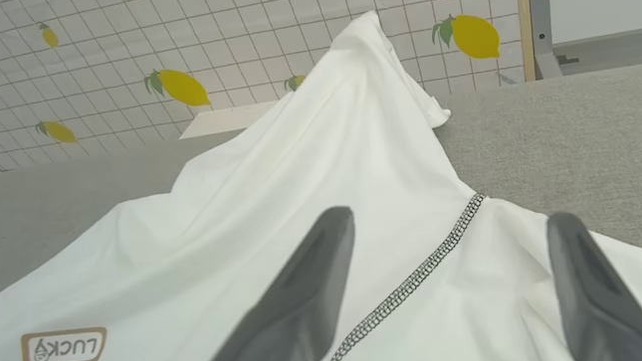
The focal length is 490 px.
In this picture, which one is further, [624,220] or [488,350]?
[624,220]

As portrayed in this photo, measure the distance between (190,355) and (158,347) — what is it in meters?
0.03

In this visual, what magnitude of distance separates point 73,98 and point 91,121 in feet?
0.20

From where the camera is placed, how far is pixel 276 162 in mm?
317

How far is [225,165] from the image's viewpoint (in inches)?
13.74

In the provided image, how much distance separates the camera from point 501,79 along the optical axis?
0.88 metres

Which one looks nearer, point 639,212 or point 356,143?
point 639,212

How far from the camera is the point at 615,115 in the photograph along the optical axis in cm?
31.1

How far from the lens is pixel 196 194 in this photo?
336 mm

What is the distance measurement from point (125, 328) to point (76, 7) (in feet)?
2.85

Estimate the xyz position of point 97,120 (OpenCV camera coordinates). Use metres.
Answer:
(-0.465, -0.127, 1.169)

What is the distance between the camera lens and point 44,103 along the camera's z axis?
1170 millimetres

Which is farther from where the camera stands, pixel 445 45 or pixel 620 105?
pixel 445 45

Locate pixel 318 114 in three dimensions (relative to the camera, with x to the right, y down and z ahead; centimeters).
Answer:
(0.0, -4.2, 32.8)

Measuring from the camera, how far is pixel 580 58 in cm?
99.4

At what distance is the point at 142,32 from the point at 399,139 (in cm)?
82.3

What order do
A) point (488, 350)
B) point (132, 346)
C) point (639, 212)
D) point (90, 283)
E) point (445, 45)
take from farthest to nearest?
point (445, 45) > point (90, 283) > point (132, 346) > point (639, 212) > point (488, 350)

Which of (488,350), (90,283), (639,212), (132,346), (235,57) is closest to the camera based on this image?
(488,350)

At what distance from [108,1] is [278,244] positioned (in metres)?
0.84

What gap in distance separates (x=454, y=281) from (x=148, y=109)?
0.99 metres

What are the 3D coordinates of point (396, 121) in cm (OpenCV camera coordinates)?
(4.9, -3.7, 31.3)

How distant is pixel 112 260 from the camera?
0.34m

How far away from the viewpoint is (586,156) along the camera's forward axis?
0.933 ft
